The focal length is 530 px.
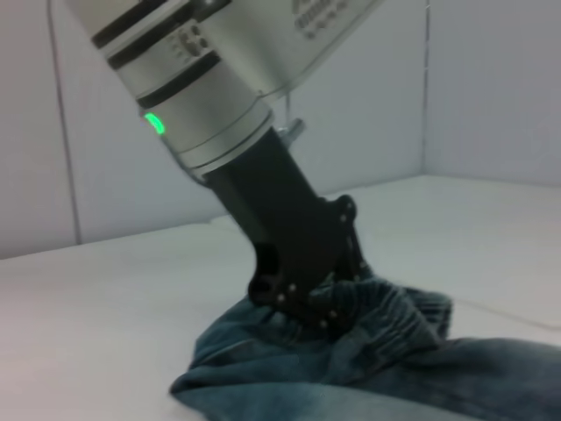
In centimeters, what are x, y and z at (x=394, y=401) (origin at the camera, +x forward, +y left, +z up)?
(31.0, -6.3, -11.0)

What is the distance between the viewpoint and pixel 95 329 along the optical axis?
47.5cm

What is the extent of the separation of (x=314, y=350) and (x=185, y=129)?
17.1 cm

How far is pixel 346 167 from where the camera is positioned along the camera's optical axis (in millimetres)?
1070

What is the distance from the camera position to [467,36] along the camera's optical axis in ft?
3.574

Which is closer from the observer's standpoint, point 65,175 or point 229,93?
point 229,93

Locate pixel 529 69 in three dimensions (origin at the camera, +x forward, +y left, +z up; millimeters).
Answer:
(1013, -460, 269)

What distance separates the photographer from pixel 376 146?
1111mm

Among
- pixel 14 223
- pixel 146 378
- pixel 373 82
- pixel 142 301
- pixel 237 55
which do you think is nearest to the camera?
pixel 237 55

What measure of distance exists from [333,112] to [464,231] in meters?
0.369

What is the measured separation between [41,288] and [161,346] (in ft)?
0.745

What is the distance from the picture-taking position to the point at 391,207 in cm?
93.8

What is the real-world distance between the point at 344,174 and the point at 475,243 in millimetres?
415

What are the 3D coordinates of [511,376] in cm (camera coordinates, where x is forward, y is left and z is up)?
(32.0, -13.4, -9.8)

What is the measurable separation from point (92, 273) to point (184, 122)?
1.287 ft

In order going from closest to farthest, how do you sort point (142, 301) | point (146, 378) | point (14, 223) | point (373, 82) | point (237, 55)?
point (237, 55) < point (146, 378) < point (142, 301) < point (14, 223) < point (373, 82)

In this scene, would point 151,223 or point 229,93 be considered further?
point 151,223

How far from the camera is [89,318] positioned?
0.501m

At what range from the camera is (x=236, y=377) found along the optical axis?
34.0 cm

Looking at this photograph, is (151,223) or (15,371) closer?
(15,371)

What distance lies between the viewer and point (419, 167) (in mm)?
1231

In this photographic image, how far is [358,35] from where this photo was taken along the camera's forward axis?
1.005 metres

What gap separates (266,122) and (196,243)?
45.2cm
